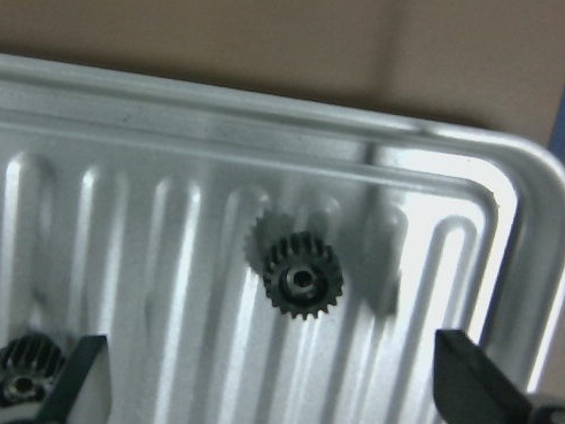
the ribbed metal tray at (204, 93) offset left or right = 0.7 in to the left
